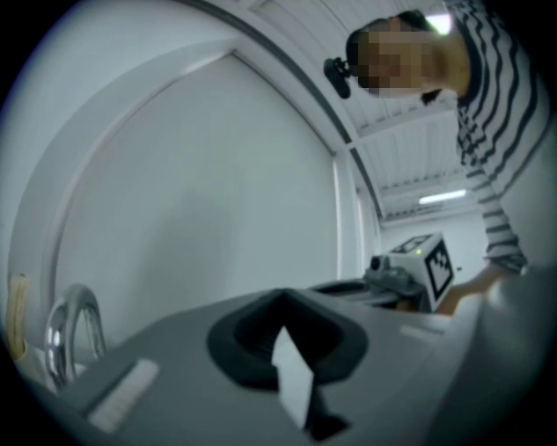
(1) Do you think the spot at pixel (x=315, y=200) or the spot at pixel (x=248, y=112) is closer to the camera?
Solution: the spot at pixel (x=248, y=112)
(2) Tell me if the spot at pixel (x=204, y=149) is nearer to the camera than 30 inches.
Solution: yep
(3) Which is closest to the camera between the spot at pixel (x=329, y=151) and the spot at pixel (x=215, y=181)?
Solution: the spot at pixel (x=215, y=181)
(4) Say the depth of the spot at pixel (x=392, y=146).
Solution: 55.9 inches
